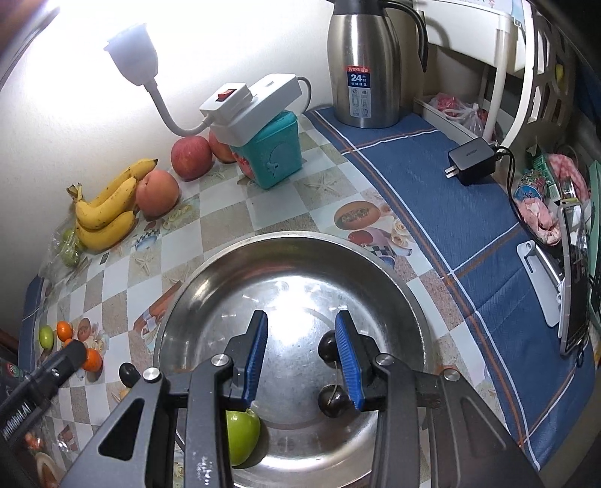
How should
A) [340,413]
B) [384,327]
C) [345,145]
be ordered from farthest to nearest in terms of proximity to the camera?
[345,145]
[384,327]
[340,413]

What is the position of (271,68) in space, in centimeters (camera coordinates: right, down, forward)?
(-5.0, -34.3, 31.0)

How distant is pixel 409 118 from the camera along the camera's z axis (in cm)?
34.8

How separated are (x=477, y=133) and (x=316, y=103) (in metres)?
0.338

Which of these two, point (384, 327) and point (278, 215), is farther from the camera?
point (278, 215)

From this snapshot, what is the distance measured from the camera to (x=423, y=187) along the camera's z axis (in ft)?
0.831

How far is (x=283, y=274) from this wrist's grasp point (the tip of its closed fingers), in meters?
0.095

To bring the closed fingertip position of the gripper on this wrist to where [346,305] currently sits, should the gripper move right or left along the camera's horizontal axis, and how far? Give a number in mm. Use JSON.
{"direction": "right", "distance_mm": 41}

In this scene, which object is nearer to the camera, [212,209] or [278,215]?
[278,215]

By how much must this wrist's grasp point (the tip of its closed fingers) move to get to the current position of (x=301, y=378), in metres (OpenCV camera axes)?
(0.001, 0.065, 0.045)

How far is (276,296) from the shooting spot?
215mm

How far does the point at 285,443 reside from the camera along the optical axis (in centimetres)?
14.5

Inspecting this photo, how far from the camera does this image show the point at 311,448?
5.52 inches

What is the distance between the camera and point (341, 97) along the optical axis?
0.317m

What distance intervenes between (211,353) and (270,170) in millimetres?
217

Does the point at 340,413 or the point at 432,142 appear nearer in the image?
the point at 340,413

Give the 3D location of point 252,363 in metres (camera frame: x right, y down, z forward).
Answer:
(-0.017, 0.040, 0.080)

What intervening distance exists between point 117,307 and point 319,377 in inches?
10.91

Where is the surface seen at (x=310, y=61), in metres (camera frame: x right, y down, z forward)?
(0.021, -0.372, 0.317)

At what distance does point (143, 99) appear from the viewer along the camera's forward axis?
0.265m

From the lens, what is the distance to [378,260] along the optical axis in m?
0.181

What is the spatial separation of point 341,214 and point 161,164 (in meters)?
0.362

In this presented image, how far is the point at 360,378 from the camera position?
7.0cm

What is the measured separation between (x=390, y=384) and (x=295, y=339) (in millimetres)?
137

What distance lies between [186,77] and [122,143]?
0.569ft

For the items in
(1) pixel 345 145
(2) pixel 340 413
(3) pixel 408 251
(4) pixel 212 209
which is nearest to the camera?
(2) pixel 340 413

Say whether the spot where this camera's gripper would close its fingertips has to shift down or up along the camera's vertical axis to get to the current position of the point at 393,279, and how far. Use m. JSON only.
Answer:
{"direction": "up", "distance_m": 0.020}
